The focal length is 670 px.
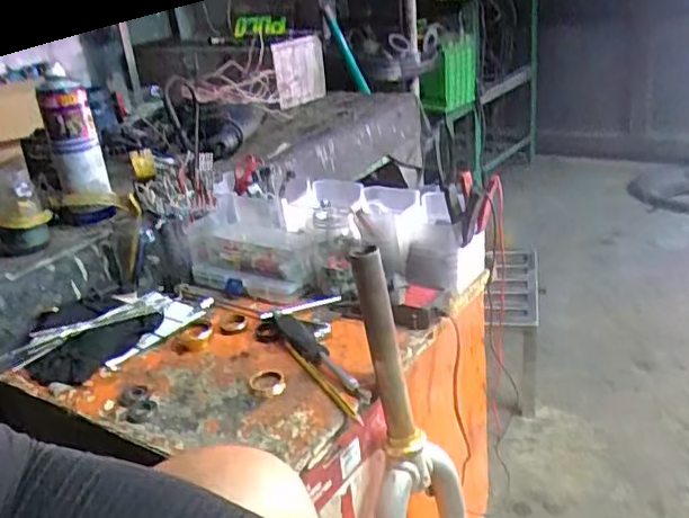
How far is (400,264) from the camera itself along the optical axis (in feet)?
2.731

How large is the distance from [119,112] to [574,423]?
1.191 metres

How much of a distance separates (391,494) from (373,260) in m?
0.254

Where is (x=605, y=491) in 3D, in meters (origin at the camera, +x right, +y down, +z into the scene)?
(0.454, 0.405, 1.167)

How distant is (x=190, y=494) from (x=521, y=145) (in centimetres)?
252.7

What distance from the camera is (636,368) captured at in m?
1.348

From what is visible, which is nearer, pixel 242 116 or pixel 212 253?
pixel 212 253

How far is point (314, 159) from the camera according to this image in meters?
1.282

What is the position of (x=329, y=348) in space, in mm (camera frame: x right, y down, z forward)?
(-17, 99, 745)

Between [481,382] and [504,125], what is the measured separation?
181.2 centimetres

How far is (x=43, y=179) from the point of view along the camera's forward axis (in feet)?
3.424

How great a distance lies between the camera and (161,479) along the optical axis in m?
0.378

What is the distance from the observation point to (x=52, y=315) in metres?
0.815

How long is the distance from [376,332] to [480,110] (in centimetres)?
144.4

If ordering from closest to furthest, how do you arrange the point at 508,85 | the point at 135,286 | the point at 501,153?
the point at 135,286
the point at 508,85
the point at 501,153

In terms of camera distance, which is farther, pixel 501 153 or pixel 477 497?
pixel 501 153

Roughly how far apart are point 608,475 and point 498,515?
22.2 cm

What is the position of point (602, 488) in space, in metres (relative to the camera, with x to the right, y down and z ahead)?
(0.452, 0.401, 1.173)

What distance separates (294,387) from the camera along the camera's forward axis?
0.680 metres

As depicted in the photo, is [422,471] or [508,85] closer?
[422,471]

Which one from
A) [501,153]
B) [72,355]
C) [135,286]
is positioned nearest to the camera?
[72,355]

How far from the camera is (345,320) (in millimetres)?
798

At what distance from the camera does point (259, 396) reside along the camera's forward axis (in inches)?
26.49
